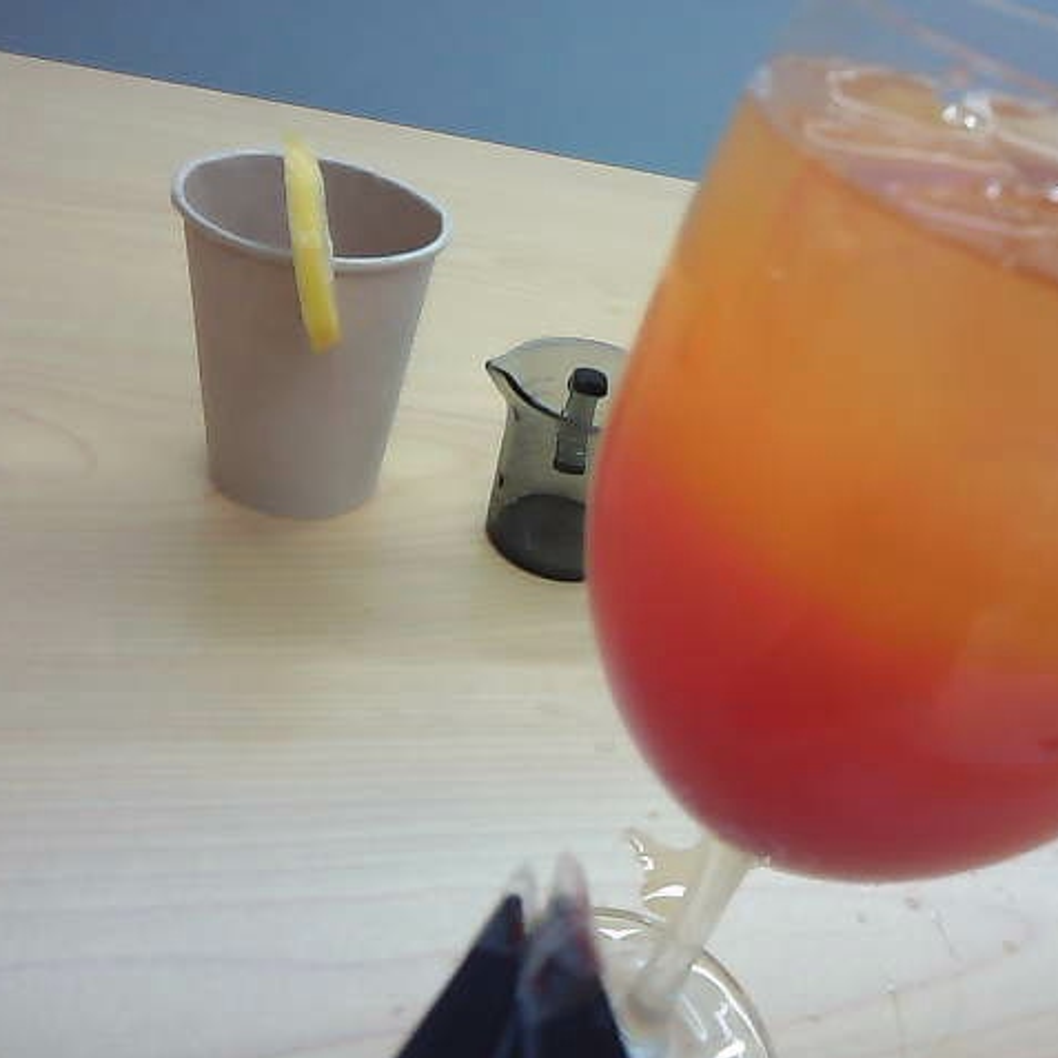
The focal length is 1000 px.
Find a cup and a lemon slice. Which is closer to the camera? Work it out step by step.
Cup: pixel (298, 420), depth ≈ 29.4 cm
Lemon slice: pixel (309, 227), depth ≈ 23.2 cm
Compare the depths: 23.2 < 29.4
Closer to the camera: lemon slice
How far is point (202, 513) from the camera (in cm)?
31.3
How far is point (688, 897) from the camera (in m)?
0.25
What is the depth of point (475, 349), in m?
0.44
